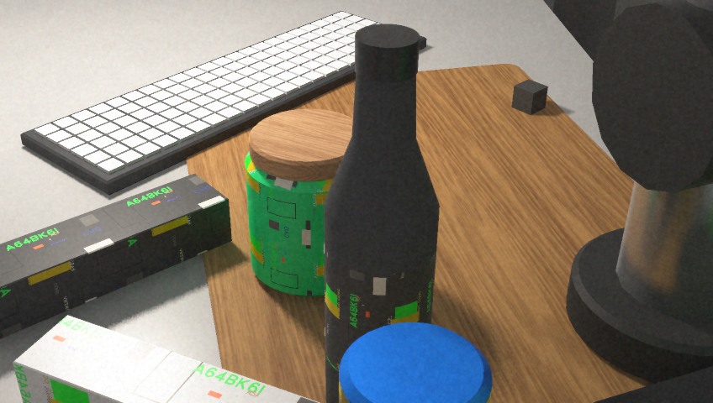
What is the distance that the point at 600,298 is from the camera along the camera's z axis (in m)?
0.557

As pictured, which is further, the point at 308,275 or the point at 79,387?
the point at 308,275

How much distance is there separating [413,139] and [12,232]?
1.283 feet

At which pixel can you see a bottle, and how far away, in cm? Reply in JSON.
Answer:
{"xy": [379, 204], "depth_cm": 42.6}

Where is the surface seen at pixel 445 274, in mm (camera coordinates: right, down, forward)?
(64, 53, 635)

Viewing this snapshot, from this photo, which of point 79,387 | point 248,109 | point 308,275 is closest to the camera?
point 79,387

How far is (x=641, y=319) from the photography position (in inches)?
21.25

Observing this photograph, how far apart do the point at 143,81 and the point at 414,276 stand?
556 mm

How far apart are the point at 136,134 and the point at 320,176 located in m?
0.290

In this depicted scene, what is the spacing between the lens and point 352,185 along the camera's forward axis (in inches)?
16.93

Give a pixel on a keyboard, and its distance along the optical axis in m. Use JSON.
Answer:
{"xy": [200, 105], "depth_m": 0.834}

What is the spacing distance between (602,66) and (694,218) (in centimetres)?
10.3

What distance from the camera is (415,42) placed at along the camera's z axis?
0.399m

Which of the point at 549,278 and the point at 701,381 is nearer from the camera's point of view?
the point at 701,381

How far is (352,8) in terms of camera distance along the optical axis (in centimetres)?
111.2

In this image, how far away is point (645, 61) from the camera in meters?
0.478

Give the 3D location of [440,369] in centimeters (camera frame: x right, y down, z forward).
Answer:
(3.6, 7.2, 37.4)

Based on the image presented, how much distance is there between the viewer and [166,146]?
2.512 ft

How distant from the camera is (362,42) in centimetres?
39.8
